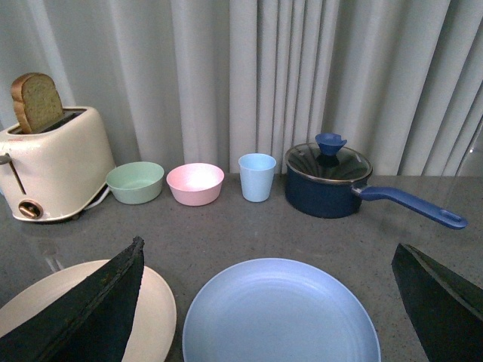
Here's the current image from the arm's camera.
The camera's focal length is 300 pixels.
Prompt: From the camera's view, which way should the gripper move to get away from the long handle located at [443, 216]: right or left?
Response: left

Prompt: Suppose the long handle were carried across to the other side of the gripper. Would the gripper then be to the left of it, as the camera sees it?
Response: no

